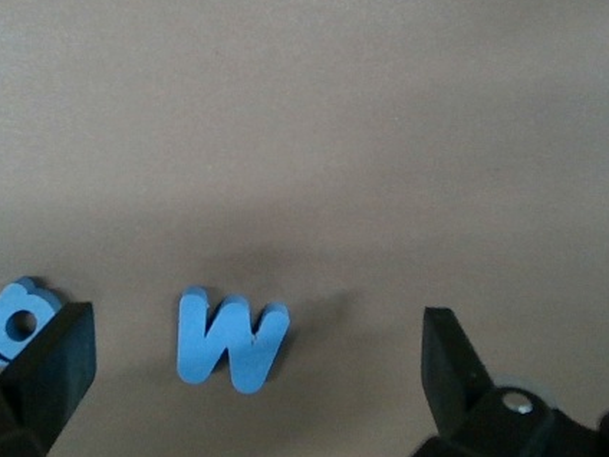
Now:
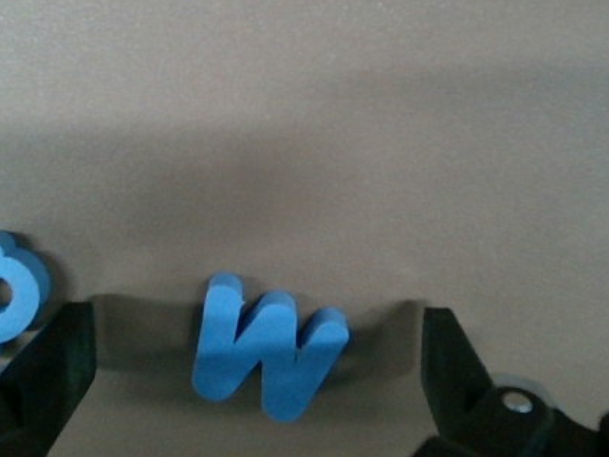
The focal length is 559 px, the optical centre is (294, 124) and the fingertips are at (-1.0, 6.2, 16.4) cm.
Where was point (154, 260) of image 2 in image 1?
[141, 284]
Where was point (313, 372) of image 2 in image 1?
[267, 351]
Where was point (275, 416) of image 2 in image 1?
[242, 389]
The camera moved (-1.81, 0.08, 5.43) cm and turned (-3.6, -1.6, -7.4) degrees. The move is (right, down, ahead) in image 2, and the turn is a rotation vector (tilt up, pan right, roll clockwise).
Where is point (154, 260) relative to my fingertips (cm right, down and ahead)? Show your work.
In image 1: (141, 284)
Lens distortion: small
Corrected for the turn = (141, 284) rotated by (3.6, 1.6, 7.4) degrees = (143, 226)
Parallax in y = 226 - 260 = -34 px
Pixels from centre = 226 - 124 = 102 px
Depth = (focal length * move down - pixels from centre * move ahead) / parallax = (559 * 0.08 - 102 * 5.43) / (-34) = (44.72 - 553.86) / (-34) = -509.14 / (-34) = 15.0 cm
Right of the camera = (x - centre x) * depth / focal length = (154 - 294) * 15.0 / 559 = -3.8 cm
Down from the camera = (y - centre y) * depth / focal length = (260 - 124) * 15.0 / 559 = 3.6 cm
Offset = (right, down, depth) - fingertips = (-3.8, 3.6, 15.0) - (-1.0, 6.2, 16.4) = (-2.8, -2.6, -1.4) cm
Is that point where the fingertips would close? no
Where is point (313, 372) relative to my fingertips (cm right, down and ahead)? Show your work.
In image 1: (267, 351)
Lens distortion: small
Corrected for the turn = (267, 351) rotated by (3.6, 1.6, 7.4) degrees = (257, 307)
Parallax in y = 307 - 372 = -65 px
Pixels from centre = 307 - 124 = 183 px
Depth = (focal length * move down - pixels from centre * move ahead) / parallax = (559 * 0.08 - 183 * 5.43) / (-65) = (44.72 - 993.69) / (-65) = -948.97 / (-65) = 14.6 cm
Right of the camera = (x - centre x) * depth / focal length = (313 - 294) * 14.6 / 559 = 0.5 cm
Down from the camera = (y - centre y) * depth / focal length = (372 - 124) * 14.6 / 559 = 6.5 cm
Offset = (right, down, depth) - fingertips = (0.5, 6.5, 14.6) - (-1.0, 6.2, 16.4) = (1.5, 0.3, -1.8) cm
Is that point where the fingertips would close? yes
